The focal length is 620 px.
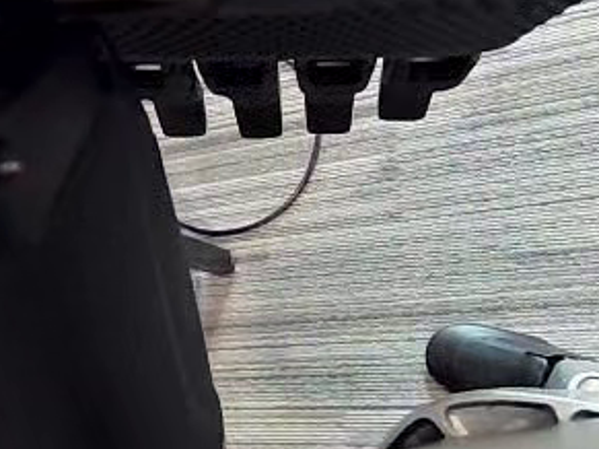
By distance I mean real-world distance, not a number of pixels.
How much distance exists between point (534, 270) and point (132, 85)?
549 millimetres

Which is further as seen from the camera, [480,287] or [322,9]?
[480,287]

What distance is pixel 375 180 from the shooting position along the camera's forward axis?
2.040 feet

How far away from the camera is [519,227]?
0.57m

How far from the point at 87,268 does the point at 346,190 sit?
58.2 centimetres

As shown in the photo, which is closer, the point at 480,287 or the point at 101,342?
the point at 101,342

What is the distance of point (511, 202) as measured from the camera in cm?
57.6

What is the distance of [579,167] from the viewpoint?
0.56m

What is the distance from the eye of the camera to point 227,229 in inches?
26.20

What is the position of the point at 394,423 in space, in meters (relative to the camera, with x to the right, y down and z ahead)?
(0.088, 0.183, 0.573)

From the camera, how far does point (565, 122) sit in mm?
575

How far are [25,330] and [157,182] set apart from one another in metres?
0.02

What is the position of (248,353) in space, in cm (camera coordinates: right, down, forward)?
(-5.2, 13.2, 63.2)

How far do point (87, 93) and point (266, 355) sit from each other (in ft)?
1.94

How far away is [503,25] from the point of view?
0.07 m

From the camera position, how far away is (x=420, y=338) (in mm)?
579

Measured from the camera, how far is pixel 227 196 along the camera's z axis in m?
0.67

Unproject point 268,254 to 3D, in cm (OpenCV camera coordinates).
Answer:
(-3.1, 3.1, 64.5)

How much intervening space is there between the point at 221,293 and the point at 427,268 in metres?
0.22
